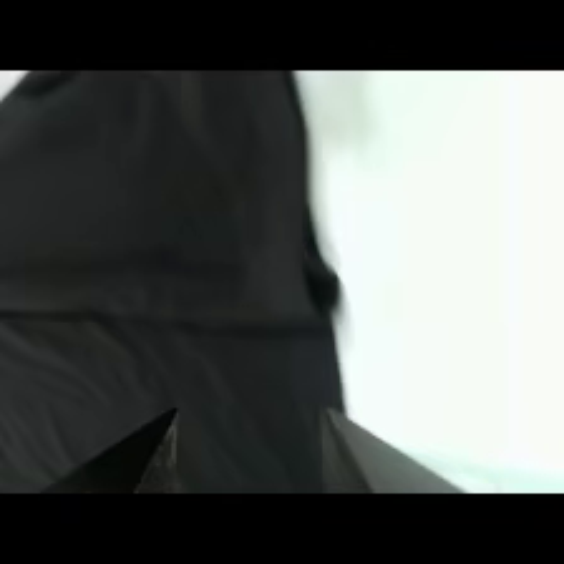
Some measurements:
Operator: Camera-to-point (134, 255) range?
Robot: The estimated depth of point (134, 255) from the camera is 12.2 inches.
Operator: i need the depth for point (248, 91)
Robot: From the viewpoint of this photo, point (248, 91) is 9.2 inches away.
Operator: Can you tell how far point (142, 124) is from the camera?
Robot: Point (142, 124) is at a depth of 10.6 inches.
